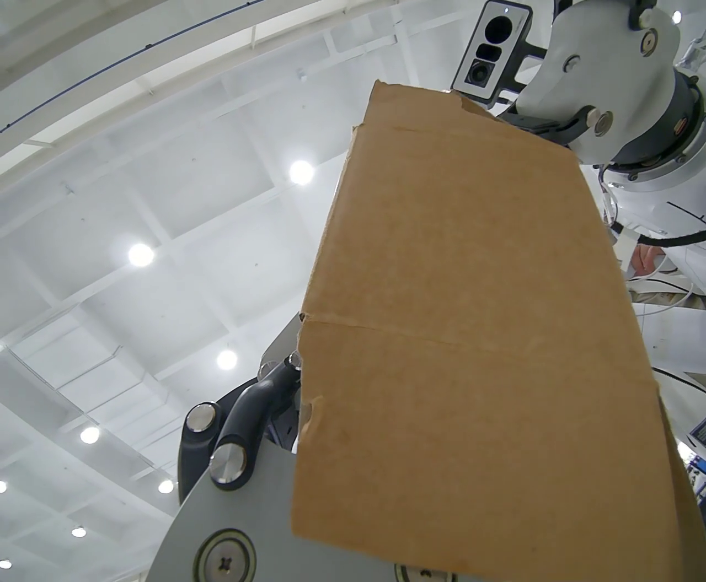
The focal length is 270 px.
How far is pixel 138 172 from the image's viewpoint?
2912 mm

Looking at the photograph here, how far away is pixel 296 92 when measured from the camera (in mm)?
2876

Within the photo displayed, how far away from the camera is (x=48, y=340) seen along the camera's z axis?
331.8cm

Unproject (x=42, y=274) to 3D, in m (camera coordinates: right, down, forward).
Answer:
(-3.611, -0.110, 3.050)

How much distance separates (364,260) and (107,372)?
5043 mm

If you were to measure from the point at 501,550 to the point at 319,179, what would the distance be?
3.56 metres

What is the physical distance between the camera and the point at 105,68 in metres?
2.15

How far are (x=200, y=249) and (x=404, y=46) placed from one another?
346.8 centimetres

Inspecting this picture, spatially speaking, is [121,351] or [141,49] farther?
[121,351]

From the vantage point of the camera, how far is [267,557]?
48 mm

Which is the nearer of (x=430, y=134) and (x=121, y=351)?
(x=430, y=134)

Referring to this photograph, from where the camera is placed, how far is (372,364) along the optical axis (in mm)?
61

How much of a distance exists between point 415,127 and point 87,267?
4.37 m

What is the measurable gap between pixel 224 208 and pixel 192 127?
2.990 ft

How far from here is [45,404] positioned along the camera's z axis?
3375 millimetres

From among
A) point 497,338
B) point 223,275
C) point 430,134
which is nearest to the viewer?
point 497,338

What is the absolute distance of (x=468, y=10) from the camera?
276.6 centimetres

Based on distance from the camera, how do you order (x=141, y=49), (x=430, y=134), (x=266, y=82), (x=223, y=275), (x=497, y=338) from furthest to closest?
(x=223, y=275), (x=266, y=82), (x=141, y=49), (x=430, y=134), (x=497, y=338)

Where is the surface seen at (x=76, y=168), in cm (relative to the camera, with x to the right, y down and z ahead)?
(-287.0, -127.4, 275.2)

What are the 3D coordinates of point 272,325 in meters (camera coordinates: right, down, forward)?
(-1.001, 0.654, 4.029)

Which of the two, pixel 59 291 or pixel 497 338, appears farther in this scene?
pixel 59 291

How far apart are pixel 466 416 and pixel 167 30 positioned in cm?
345.0

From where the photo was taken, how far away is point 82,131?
8.292ft
